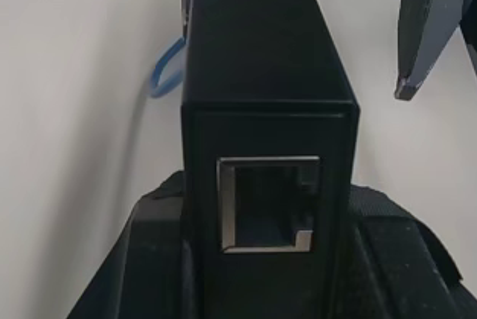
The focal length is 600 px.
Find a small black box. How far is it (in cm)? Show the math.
Location: (270, 112)
Endpoints: (188, 192), (348, 192)
Size in the image = 348 - 188 = 160 px
Physical size ~ 1.9 cm
Distance from the camera = focal length * physical size / size in the image = 600 * 1.9 / 160 = 7.1 cm
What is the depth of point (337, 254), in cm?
7.5
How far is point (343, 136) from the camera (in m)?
0.07
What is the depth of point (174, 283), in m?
0.07
